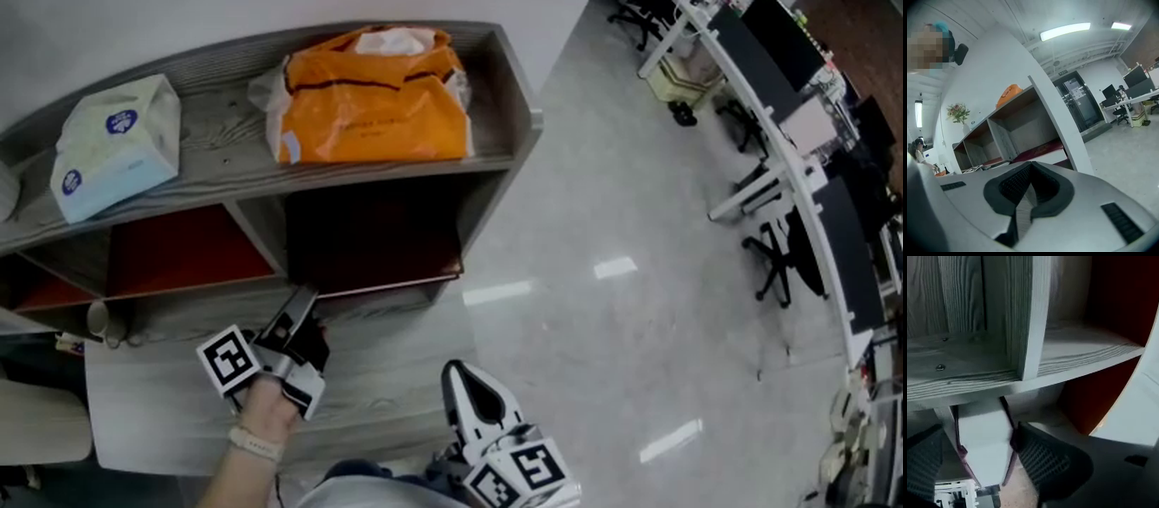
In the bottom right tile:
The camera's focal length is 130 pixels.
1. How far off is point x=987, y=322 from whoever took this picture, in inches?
around 6.1 inches
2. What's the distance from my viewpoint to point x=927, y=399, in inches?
around 2.5 inches
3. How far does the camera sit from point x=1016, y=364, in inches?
around 3.8 inches
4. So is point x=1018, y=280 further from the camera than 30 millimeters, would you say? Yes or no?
yes
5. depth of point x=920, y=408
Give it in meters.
around 0.064 meters
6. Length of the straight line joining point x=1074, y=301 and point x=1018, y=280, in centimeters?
around 20.7 centimeters
